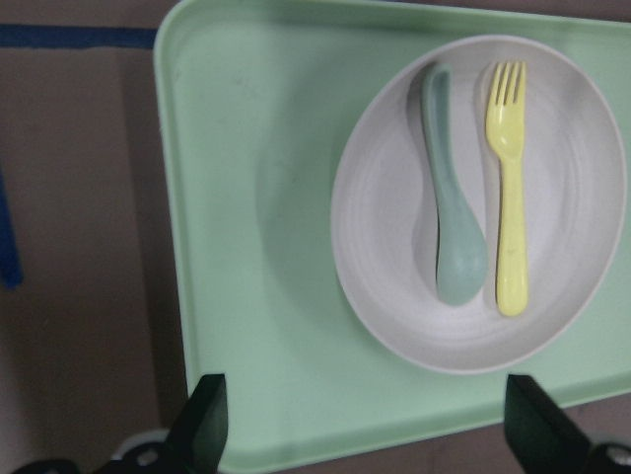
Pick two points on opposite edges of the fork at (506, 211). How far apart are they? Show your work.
Actual size ≈ 16.4 cm
Edges: (505, 62), (508, 315)
Size in the image = sqrt((508 - 505)^2 + (315 - 62)^2) = 253 px
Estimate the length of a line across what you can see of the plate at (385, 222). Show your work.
Actual size ≈ 20.8 cm
Edges: (478, 37), (478, 371)
Size in the image = 371 - 37 = 334 px
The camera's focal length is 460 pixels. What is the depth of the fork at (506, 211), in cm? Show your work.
Depth = focal length * actual size / size in the image = 460 * 16.4 / 253 = 29.8 cm
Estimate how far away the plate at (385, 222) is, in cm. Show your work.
Depth = focal length * actual size / size in the image = 460 * 20.8 / 334 = 28.6 cm
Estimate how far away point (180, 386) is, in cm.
27.7
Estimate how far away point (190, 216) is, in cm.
25.8
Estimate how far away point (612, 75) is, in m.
0.325
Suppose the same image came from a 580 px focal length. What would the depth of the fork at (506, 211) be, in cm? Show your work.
Depth = focal length * actual size / size in the image = 580 * 16.4 / 253 = 37.6 cm
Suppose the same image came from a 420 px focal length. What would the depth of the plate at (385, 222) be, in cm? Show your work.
Depth = focal length * actual size / size in the image = 420 * 20.8 / 334 = 26.2 cm
